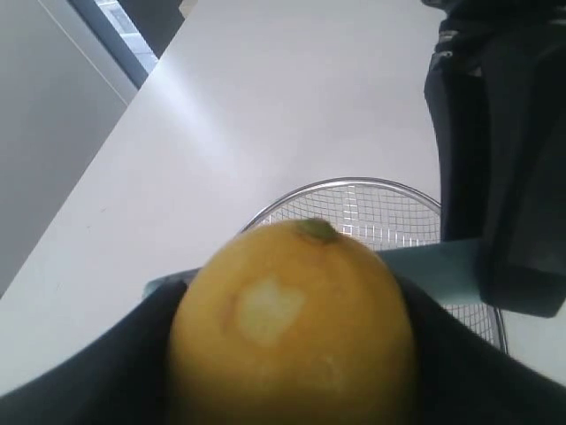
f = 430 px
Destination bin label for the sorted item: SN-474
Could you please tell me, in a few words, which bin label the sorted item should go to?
Bin SN-474
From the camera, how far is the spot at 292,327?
7.8 centimetres
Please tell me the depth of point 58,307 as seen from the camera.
45.2 centimetres
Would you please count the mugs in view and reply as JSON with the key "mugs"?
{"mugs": 0}
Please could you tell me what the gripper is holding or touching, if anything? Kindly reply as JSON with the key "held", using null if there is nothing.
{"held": "round orange fruit"}
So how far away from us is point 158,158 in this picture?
54.0 centimetres
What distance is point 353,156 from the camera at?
43.5 centimetres
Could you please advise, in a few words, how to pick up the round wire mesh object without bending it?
Lift it gently by the rim.
